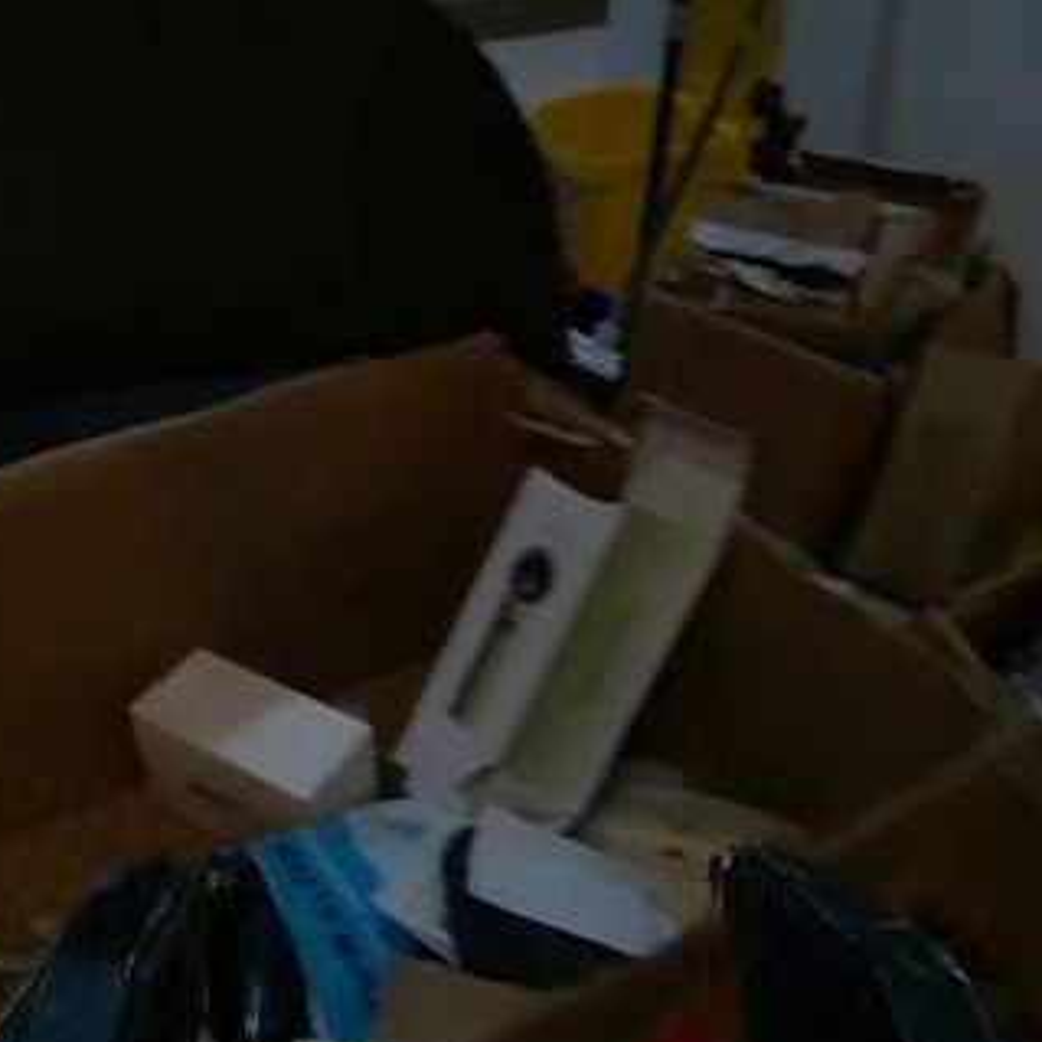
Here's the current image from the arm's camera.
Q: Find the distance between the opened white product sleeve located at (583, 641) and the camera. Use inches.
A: About 20.5in.
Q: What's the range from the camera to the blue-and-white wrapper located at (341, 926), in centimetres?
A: About 50.2cm.
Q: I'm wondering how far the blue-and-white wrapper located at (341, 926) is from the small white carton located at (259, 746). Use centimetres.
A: About 9.0cm.
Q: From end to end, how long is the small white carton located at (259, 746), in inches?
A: About 4.2in.
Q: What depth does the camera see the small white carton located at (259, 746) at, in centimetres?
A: About 55.2cm.
